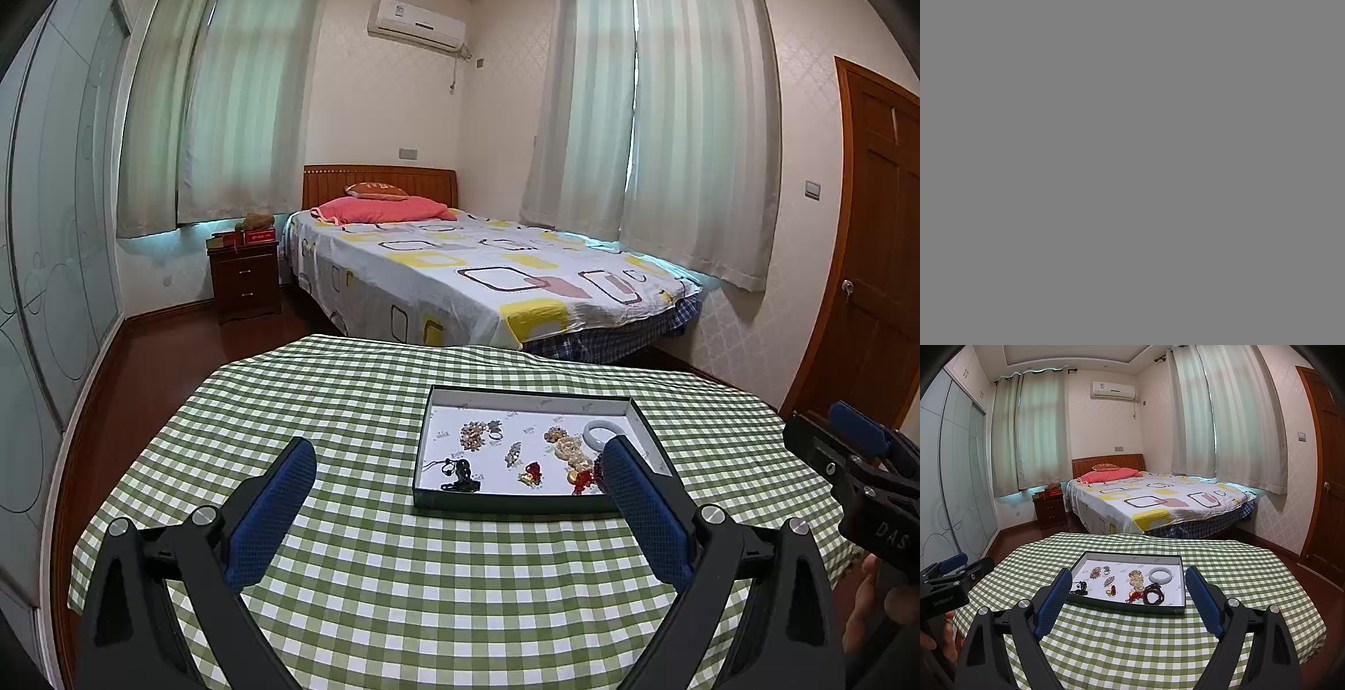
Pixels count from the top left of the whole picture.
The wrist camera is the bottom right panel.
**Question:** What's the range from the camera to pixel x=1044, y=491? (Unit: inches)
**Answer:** 83.4in

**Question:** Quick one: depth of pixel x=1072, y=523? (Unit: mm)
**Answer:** 2339mm

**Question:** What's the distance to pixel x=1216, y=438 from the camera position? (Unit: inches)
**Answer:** 60.3in

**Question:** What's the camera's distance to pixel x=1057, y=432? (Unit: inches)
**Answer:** 81.2in

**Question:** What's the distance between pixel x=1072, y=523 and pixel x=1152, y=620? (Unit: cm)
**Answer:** 221.8cm

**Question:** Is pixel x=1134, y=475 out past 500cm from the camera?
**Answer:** No

